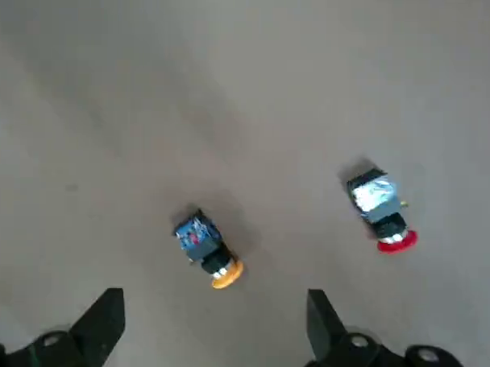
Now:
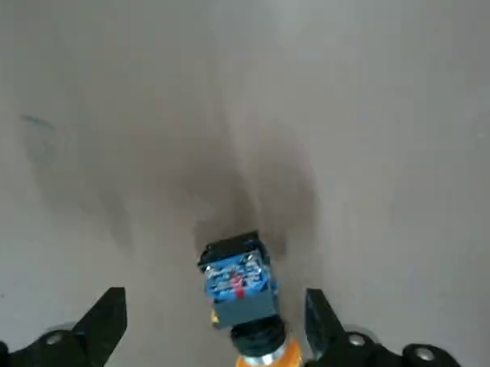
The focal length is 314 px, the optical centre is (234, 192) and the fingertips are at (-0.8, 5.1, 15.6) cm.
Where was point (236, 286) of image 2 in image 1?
[193, 239]
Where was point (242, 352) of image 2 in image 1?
[210, 272]
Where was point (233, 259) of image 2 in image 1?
[187, 226]
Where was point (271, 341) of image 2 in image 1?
[221, 261]
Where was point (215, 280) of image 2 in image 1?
[182, 239]
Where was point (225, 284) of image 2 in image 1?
[187, 240]
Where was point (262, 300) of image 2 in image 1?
[208, 242]
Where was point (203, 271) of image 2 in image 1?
[175, 236]
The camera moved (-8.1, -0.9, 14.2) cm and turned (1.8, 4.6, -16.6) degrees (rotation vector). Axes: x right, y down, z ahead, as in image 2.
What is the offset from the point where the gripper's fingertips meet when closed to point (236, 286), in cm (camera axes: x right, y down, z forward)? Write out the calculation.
Same point in image 1: (193, 239)
Lens distortion: small
Corrected for the turn = (193, 239) rotated by (-1.8, -4.6, 16.6) degrees = (154, 232)
Parallax in x = 154 − 236 = -82 px
Pixels from centre = 154 − 234 = -80 px
Depth = (focal length × move right − pixels from centre × move ahead) ÷ parallax = (314 × (-8.1) − (-80) × 14.2) ÷ (-82) = (-2543.4 − (-1136)) ÷ (-82) = -1407.4 ÷ (-82) = 17.2 cm
Right of the camera = (x − centre x) × depth ÷ focal length = (236 − 234) × 17.2 ÷ 314 = 0.1 cm
Down from the camera = (y − centre y) × depth ÷ focal length = (286 − 192) × 17.2 ÷ 314 = 5.1 cm
Offset = (right, down, depth) − fingertips = (0.1, 5.1, 17.2) − (-0.8, 5.1, 15.6) = (0.9, 0.0, 1.6) cm
Between the fingers? maybe
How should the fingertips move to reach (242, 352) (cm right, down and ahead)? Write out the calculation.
Same point in image 1: (210, 272)
Lens distortion: small
Corrected for the turn = (210, 272) rotated by (-1.8, -4.6, 16.6) degrees = (161, 269)
Parallax in y = 269 − 352 = -83 px
Pixels from centre = 269 − 192 = 77 px
Depth = (focal length × move down − pixels from centre × move ahead) ÷ parallax = (314 × (-0.9) − 77 × 14.2) ÷ (-83) = (-282.6 − 1093.4) ÷ (-83) = -1376 ÷ (-83) = 16.6 cm
Right of the camera = (x − centre x) × depth ÷ focal length = (242 − 234) × 16.6 ÷ 314 = 0.4 cm
Down from the camera = (y − centre y) × depth ÷ focal length = (352 − 192) × 16.6 ÷ 314 = 8.5 cm
Offset = (right, down, depth) − fingertips = (0.4, 8.5, 16.6) − (-0.8, 5.1, 15.6) = (1.2, 3.4, 1.0) cm
Between the fingers? no
